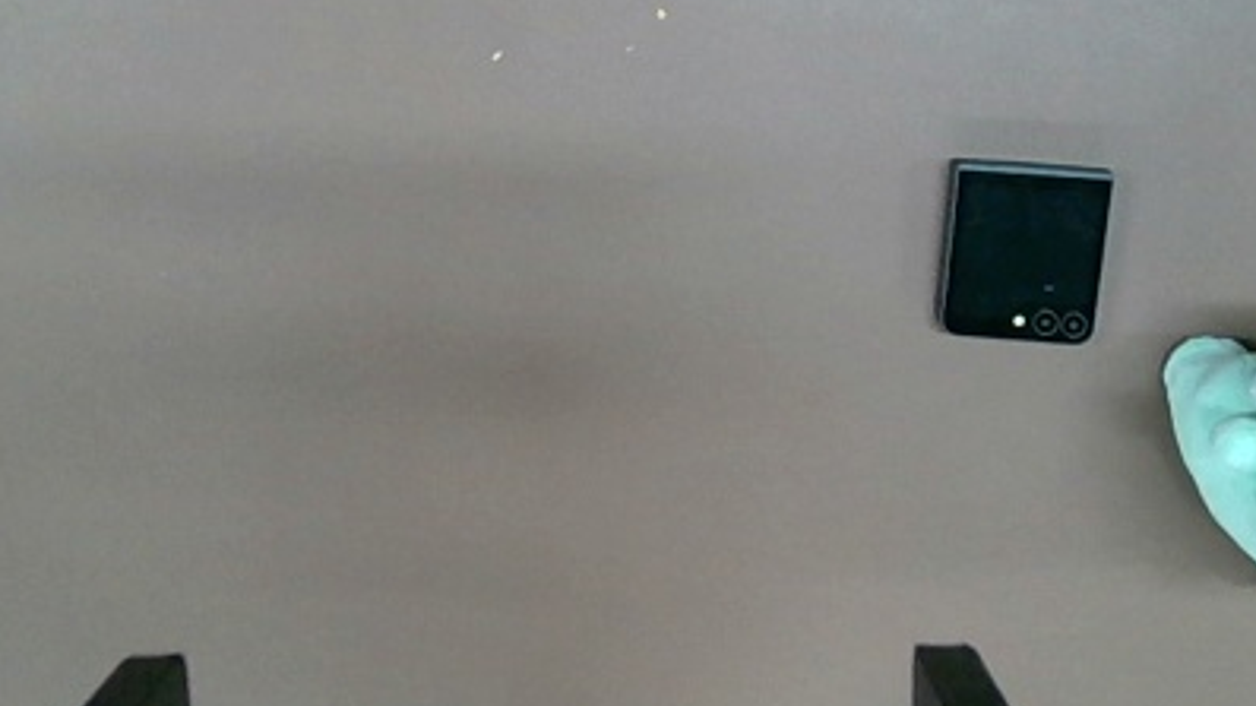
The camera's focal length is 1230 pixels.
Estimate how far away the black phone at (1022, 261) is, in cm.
58.7
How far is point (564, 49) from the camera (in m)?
0.586
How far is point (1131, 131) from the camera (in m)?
0.569
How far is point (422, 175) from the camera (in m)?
0.603
